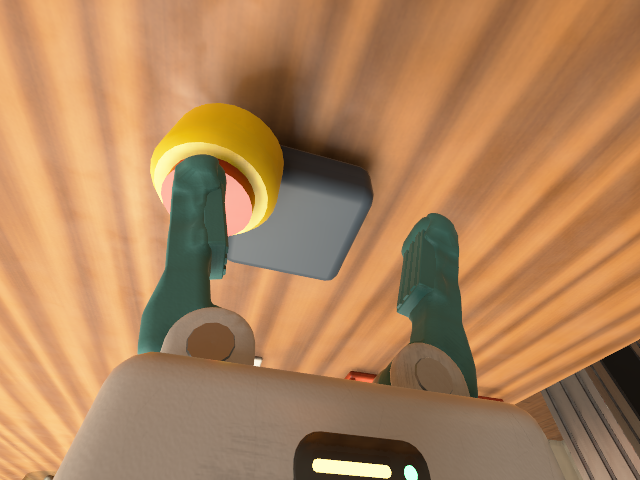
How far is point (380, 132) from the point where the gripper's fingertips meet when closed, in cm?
10.4

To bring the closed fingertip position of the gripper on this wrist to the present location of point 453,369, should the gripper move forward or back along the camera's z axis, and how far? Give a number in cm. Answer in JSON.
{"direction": "back", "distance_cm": 4.8}

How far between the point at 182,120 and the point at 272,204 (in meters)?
0.055

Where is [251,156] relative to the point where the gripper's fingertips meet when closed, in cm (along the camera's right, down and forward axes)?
(-3.1, -2.4, 1.3)

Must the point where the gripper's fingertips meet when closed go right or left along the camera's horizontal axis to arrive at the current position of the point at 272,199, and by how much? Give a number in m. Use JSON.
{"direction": "left", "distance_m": 0.024}

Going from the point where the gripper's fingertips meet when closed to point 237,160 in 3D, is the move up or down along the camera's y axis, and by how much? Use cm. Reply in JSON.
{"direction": "up", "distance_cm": 2.1}

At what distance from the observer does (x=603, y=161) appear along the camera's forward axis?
211mm

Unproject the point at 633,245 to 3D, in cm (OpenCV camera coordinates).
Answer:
(26.5, 0.5, 26.3)

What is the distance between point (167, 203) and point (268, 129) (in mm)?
60

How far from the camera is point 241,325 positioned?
0.221 feet

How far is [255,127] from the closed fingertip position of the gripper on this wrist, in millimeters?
57

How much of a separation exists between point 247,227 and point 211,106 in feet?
0.197

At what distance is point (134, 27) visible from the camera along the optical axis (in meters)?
0.164

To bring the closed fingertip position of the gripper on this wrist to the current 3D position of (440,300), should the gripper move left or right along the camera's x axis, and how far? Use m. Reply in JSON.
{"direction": "right", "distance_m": 0.035}

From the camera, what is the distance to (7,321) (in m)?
0.362

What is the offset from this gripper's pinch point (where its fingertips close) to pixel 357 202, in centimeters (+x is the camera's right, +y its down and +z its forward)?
(2.2, -1.0, 6.8)

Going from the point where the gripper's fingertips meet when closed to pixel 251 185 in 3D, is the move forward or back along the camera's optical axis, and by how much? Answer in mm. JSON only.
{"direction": "forward", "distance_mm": 20}

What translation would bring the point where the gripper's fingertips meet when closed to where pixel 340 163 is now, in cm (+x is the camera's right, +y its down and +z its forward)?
(1.3, -3.7, 8.2)

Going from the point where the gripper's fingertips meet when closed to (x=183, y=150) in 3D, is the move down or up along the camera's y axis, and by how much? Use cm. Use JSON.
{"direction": "up", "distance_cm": 2.5}

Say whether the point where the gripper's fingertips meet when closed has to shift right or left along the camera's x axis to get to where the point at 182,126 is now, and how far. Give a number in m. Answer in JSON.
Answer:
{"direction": "left", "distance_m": 0.060}
